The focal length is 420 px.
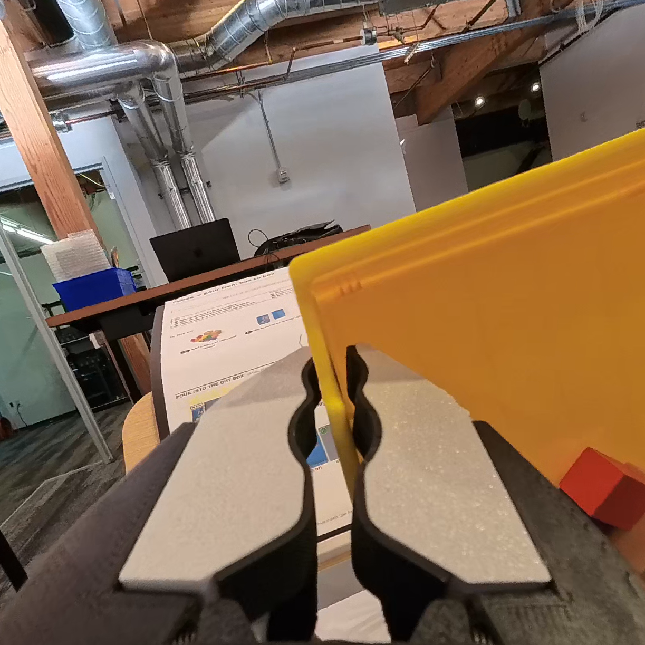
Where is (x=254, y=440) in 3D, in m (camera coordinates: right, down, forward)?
(-0.014, 0.026, 0.087)

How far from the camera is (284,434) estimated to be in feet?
0.288

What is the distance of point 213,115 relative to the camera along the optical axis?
14.839 ft

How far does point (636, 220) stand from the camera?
202mm

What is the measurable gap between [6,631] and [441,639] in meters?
0.058

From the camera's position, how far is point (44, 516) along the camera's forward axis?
2.961 m

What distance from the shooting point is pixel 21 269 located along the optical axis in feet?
11.937

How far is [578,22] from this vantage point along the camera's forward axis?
15.656 feet

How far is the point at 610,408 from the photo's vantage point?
20.2cm

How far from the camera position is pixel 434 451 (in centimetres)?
8.2

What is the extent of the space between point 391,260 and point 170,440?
0.078 m

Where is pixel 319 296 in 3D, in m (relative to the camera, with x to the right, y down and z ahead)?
(-0.001, -0.006, 0.122)

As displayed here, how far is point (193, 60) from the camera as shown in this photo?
3382 millimetres

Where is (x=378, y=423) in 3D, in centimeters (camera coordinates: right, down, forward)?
(1.3, 2.3, 9.1)
